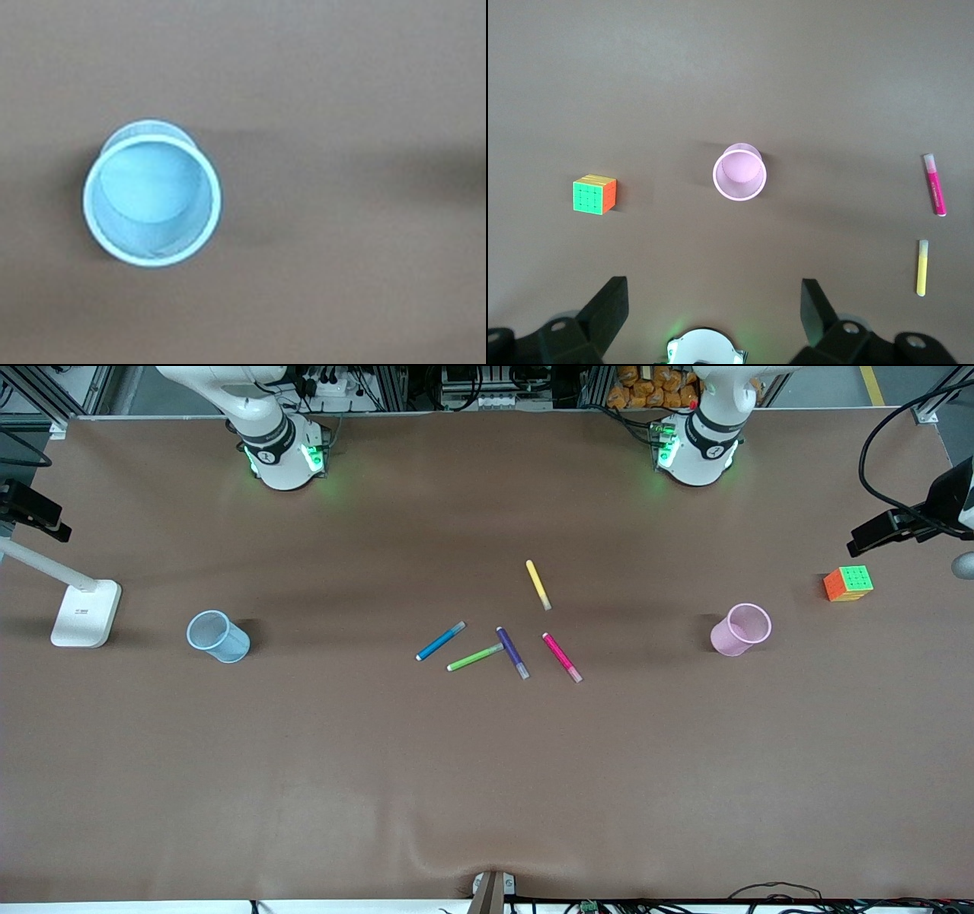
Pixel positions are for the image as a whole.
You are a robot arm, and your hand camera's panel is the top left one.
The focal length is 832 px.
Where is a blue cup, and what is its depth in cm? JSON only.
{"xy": [153, 193], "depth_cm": 63.5}
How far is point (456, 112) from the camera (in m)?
0.642
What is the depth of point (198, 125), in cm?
63.8
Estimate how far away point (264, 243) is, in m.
0.654
